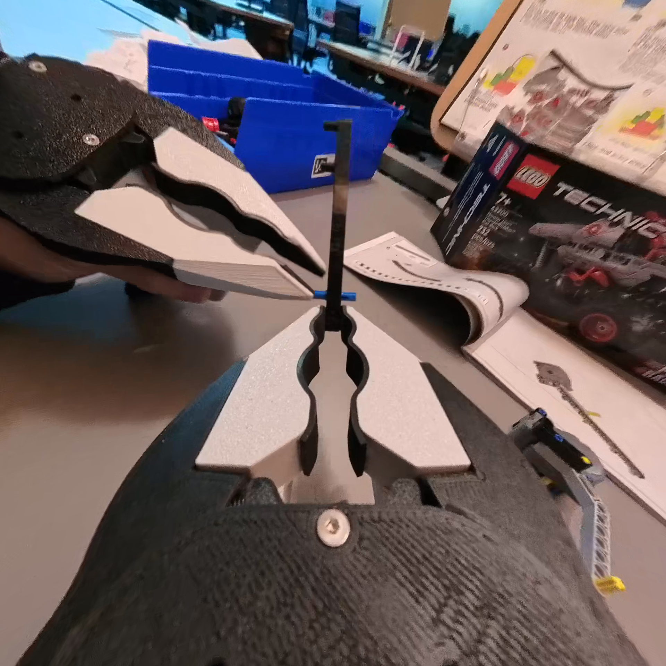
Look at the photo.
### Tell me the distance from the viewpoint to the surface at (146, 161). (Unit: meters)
0.140 meters.

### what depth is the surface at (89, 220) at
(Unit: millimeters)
113 millimeters.

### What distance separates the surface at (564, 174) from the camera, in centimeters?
24.8 centimeters.

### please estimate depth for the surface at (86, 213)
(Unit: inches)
4.5 inches.

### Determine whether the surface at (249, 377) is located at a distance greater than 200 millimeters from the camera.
No.

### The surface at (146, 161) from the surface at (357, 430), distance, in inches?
6.5 inches.

